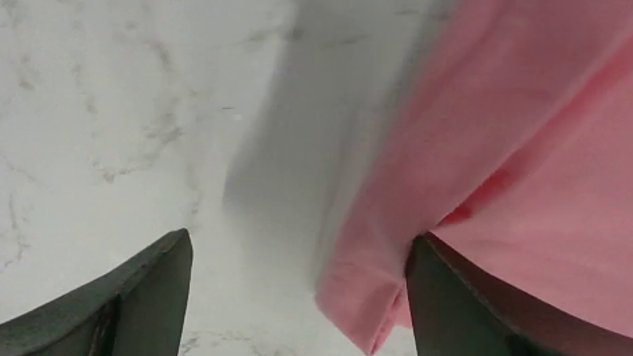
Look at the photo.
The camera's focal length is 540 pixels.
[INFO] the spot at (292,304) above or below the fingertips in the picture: Below.
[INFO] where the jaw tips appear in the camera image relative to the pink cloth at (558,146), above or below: Below.
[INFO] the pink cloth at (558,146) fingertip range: 0.07 m.
